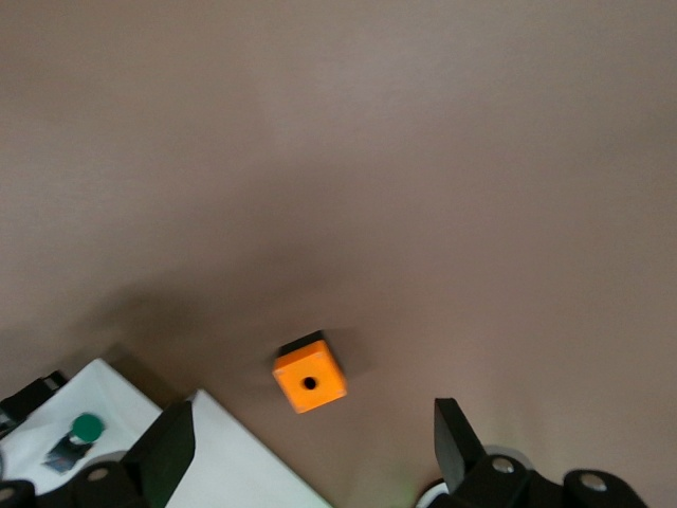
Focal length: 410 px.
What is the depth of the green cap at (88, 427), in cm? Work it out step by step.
True size ≈ 3.9 cm
Endpoints: (74, 420), (101, 434)
Apparent size = √((101 − 74)² + (434 − 420)²) = 30 px
Depth = focal length × true size / apparent size = 410 × 3.9 / 30 = 53.3 cm
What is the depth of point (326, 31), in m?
0.487
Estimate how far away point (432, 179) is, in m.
0.544
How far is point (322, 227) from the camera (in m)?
0.562
